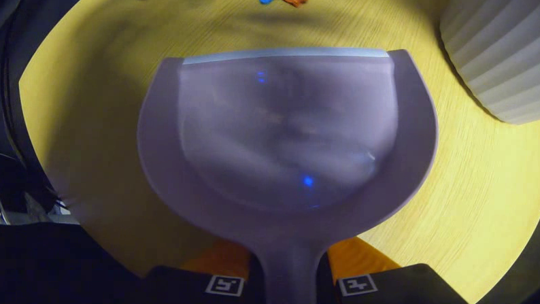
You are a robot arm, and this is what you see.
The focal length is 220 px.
<question>how far is the surface at (201, 45) from the surface at (293, 145) in real life
No need to be exact. Tell me briefly.</question>
<answer>Around 14 cm.</answer>
<question>what is distance of the surface at (201, 45) to the camera
No need to be exact. Answer in a sentence.</question>
<answer>It's roughly 18 cm from the lens.</answer>
<question>Based on this photo, what's the distance between the surface at (403, 247) and the surface at (271, 245)? No need to be exact. Tell me briefly.</question>
<answer>Roughly 11 cm.</answer>
<question>From the camera's point of view, is the surface at (271, 245) more than 22 cm away?</question>
<answer>No</answer>
